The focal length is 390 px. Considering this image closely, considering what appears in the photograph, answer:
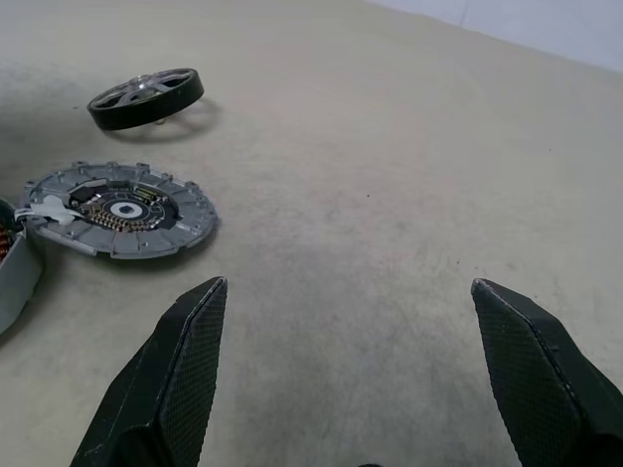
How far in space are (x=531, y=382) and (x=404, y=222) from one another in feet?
0.491

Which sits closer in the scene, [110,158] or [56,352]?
[56,352]

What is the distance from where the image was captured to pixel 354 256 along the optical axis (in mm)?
196

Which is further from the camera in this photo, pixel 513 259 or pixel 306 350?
pixel 513 259

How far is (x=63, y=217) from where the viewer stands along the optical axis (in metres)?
0.163

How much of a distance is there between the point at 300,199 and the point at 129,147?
12.0cm

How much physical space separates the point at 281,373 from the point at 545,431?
0.310 ft

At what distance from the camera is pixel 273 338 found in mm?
157

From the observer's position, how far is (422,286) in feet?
0.610

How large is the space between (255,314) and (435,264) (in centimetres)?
9.3

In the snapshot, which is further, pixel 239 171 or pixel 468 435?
pixel 239 171

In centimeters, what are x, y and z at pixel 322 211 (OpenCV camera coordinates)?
(0.6, -1.3, 22.2)

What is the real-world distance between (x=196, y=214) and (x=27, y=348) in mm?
89

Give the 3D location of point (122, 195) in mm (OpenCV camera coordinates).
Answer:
(-96, -19, 197)

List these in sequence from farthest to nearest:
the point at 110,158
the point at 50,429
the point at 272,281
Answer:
the point at 110,158
the point at 272,281
the point at 50,429

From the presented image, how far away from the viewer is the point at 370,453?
12.9 centimetres

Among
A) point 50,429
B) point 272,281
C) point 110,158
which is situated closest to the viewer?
point 50,429

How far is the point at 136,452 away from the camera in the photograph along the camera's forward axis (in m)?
0.061

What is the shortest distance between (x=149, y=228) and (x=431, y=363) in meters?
0.137

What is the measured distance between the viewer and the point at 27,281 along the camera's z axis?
155 mm

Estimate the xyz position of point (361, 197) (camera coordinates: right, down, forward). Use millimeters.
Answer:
(30, -22, 235)

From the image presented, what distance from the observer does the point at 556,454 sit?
0.220ft

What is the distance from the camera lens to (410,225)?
0.220m
